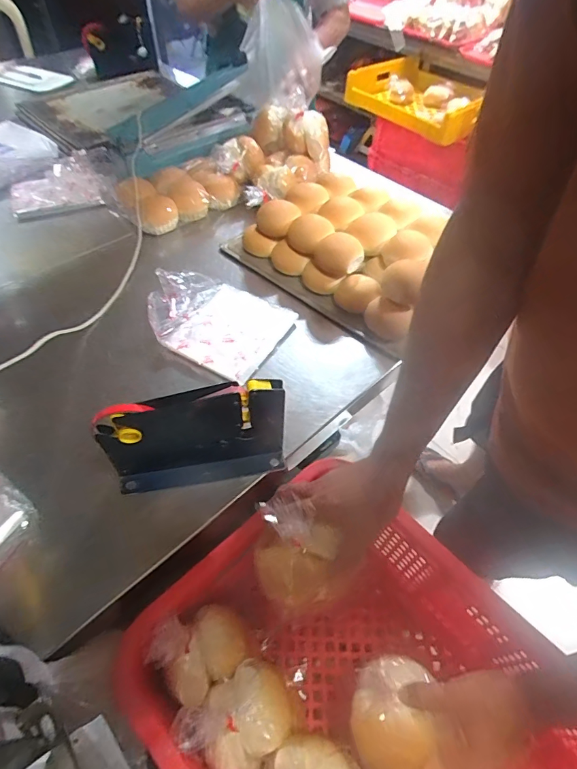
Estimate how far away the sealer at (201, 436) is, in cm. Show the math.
Edge pixels: (95, 440), (284, 408)
Physical size ≈ 23.4 cm
Size in pixels = √((284 - 95)² + (440 - 408)²) = 192 px
Focal length ≈ 410 px
Depth = focal length × physical size / size in pixels = 410 × 23.4 / 192 = 50.0 cm
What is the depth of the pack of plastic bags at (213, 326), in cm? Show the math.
Edge pixels: (155, 274), (292, 331)
Physical size ≈ 25.3 cm
Size in pixels = √((292 - 155)² + (331 - 274)²) = 148 px
Depth = focal length × physical size / size in pixels = 410 × 25.3 / 148 = 70.1 cm
